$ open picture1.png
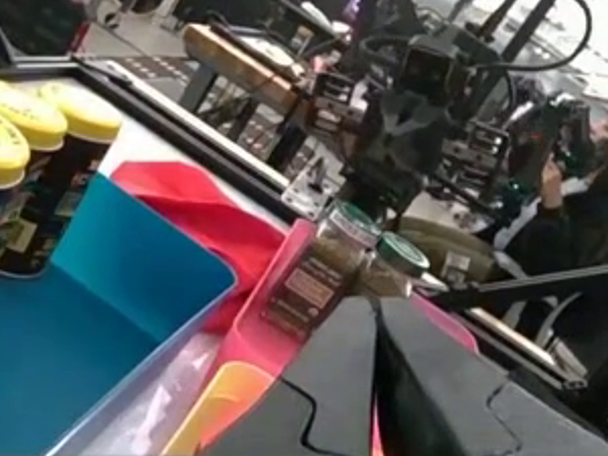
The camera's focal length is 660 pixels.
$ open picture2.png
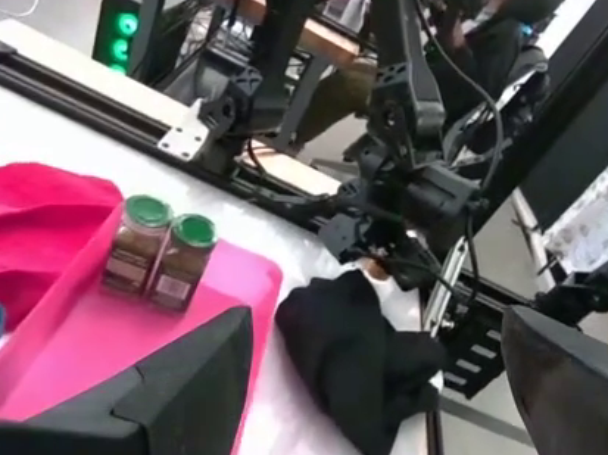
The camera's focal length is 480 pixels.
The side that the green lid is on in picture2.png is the left.
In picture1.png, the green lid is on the right.
